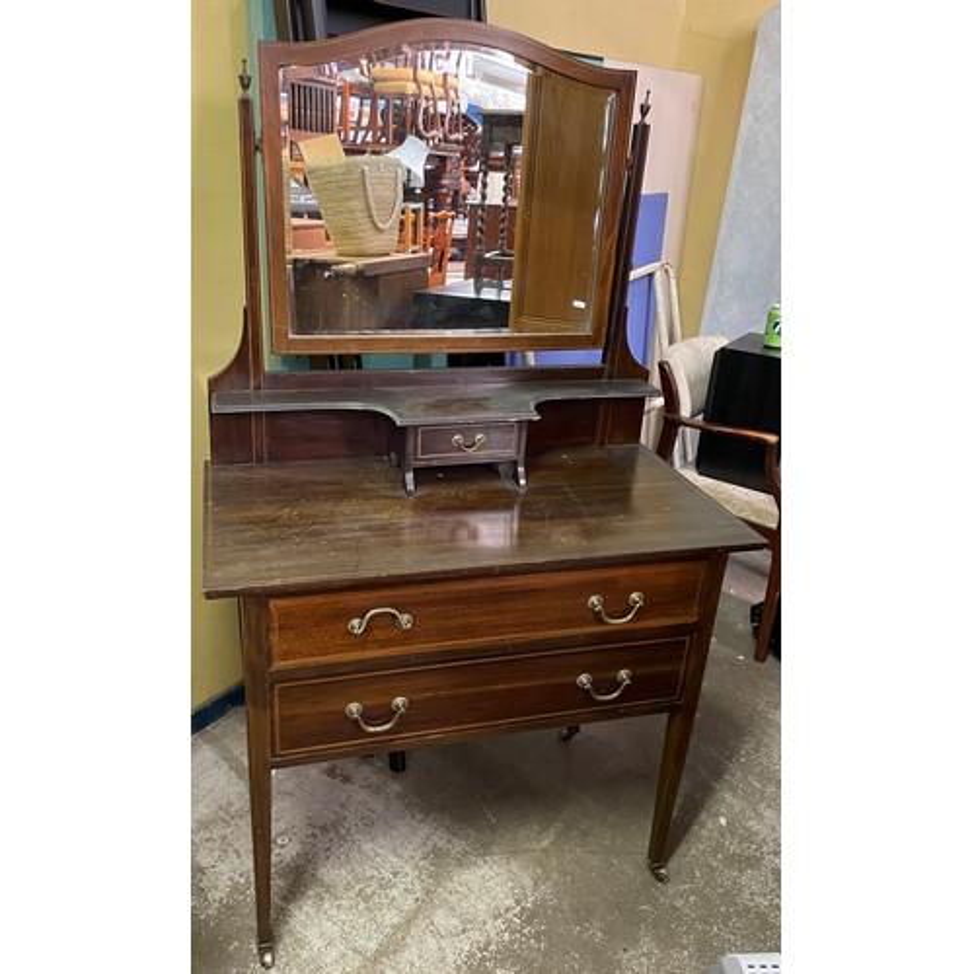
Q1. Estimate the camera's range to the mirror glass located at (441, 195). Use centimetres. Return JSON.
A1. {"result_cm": 236.8}

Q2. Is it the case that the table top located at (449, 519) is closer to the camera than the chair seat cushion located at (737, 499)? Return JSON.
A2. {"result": true}

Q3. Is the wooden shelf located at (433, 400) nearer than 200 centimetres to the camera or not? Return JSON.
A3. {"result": false}

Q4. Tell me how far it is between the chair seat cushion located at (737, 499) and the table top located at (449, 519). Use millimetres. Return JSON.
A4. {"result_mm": 1428}

